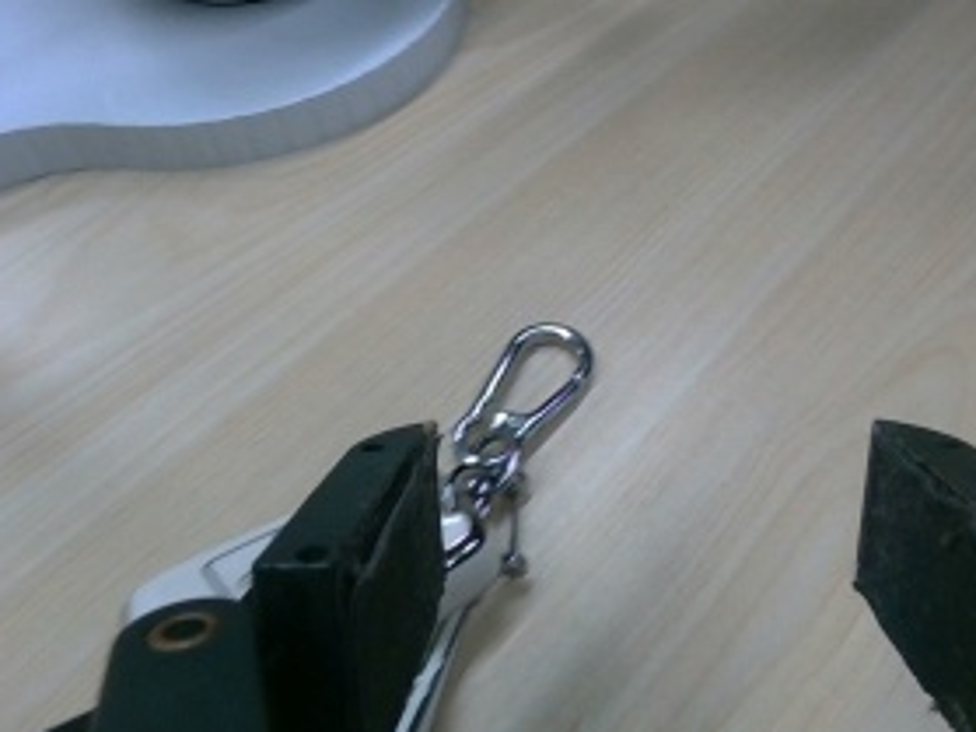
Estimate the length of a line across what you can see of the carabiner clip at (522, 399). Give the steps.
True size ≈ 2.0 cm
Opposite edges: (490, 377), (556, 423)
Size in the image = √((556 − 490)² + (423 − 377)²) = 80 px
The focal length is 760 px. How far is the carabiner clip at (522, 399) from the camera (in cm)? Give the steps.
Distance from the camera = focal length × true size / size in the image = 760 × 2.0 / 80 = 19.0 cm
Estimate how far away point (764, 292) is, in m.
0.21
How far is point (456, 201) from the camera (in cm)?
22.3
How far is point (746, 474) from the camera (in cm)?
17.7
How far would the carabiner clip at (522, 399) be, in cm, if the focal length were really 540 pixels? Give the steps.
Distance from the camera = focal length × true size / size in the image = 540 × 2.0 / 80 = 13.5 cm
